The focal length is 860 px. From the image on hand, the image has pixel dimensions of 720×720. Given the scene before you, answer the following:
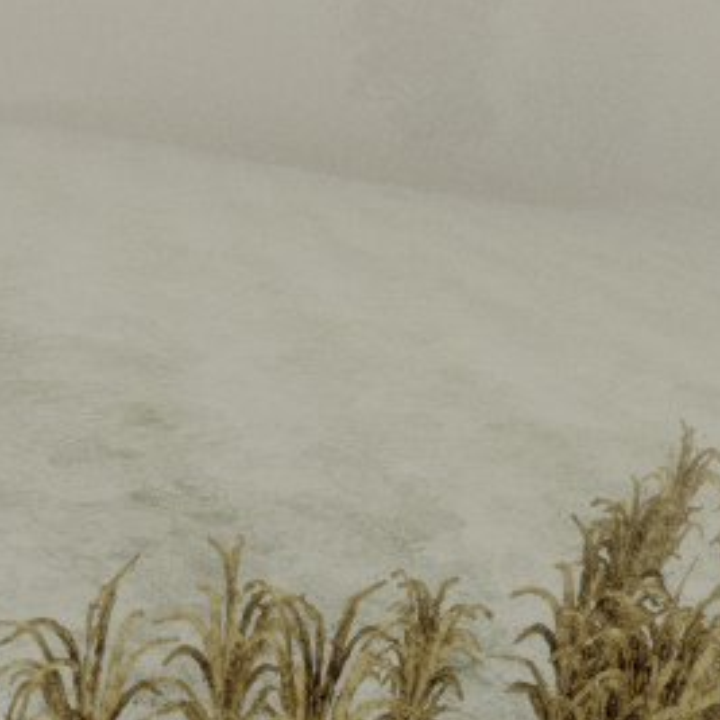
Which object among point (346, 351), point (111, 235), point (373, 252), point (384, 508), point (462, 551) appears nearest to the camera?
point (462, 551)

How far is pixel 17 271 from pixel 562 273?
14.9 m

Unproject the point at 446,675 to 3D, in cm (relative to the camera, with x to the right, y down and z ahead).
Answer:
(56, 198, 525)

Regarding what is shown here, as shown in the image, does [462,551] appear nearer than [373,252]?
Yes

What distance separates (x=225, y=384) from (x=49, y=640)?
5898 millimetres

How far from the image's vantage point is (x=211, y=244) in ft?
68.0

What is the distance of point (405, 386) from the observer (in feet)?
43.2

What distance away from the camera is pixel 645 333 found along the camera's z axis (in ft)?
63.3

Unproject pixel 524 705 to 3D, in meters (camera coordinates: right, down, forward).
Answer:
(1.28, 2.65, 6.34)

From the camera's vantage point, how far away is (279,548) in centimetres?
807

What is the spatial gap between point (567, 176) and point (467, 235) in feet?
96.4

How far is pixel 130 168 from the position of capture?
95.3 feet

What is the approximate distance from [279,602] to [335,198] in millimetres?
27419

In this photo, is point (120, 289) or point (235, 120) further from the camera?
point (235, 120)

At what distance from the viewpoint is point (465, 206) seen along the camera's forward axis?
114 ft

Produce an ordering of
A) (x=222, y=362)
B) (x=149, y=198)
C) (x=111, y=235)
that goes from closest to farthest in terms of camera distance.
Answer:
(x=222, y=362) → (x=111, y=235) → (x=149, y=198)

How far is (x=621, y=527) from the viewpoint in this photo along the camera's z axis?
7334 millimetres

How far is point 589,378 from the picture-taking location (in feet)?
49.5

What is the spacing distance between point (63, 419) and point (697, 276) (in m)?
23.8
